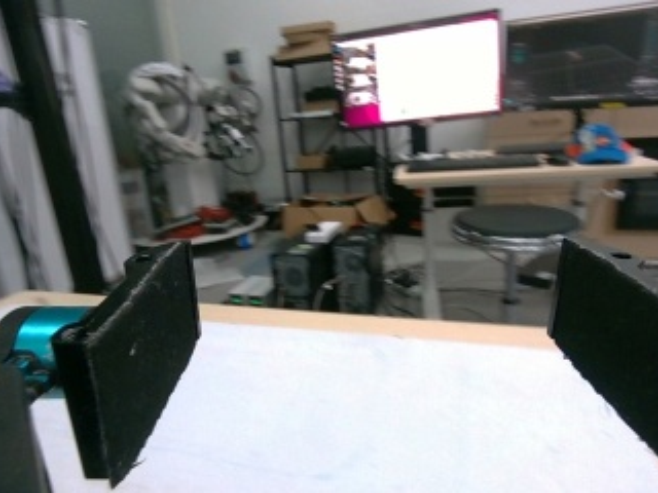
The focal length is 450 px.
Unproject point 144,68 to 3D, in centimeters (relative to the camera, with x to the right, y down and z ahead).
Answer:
(-119.4, -115.3, 287.5)

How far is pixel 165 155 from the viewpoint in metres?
3.02

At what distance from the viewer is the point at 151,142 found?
2.87 m

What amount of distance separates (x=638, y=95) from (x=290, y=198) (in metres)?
2.39

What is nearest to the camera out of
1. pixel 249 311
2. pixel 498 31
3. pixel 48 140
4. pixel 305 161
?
pixel 249 311

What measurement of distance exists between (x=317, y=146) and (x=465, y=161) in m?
2.17

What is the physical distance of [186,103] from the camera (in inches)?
119.55

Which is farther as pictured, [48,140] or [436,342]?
[48,140]

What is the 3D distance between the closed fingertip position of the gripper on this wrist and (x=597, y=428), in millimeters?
319

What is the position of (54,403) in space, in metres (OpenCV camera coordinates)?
(-0.260, 0.149, 0.420)

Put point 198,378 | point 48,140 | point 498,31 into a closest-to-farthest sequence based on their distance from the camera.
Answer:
point 198,378
point 48,140
point 498,31

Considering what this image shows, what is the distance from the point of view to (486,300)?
198.9 centimetres

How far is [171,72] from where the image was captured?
9.716 feet

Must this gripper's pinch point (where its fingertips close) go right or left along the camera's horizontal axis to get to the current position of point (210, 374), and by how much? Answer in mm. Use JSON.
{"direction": "left", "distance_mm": 127}

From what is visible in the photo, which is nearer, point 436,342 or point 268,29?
point 436,342

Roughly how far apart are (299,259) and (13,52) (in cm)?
109.7

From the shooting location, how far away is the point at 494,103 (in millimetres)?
1684

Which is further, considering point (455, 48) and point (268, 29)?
point (268, 29)

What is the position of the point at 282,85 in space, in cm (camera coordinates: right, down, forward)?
(-36.5, -127.0, 350.6)

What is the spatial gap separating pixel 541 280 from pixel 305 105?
217.0cm

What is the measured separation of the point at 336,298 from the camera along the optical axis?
1930mm

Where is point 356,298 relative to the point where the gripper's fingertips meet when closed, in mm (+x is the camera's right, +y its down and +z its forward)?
(109, 217, 1799)

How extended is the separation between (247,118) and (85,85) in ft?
4.66

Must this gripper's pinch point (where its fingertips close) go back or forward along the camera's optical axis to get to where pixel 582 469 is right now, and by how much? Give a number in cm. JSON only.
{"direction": "forward", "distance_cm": 18.6}

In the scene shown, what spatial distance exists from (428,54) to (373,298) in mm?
1010

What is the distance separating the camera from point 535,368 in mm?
410

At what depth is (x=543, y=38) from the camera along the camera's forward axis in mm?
1627
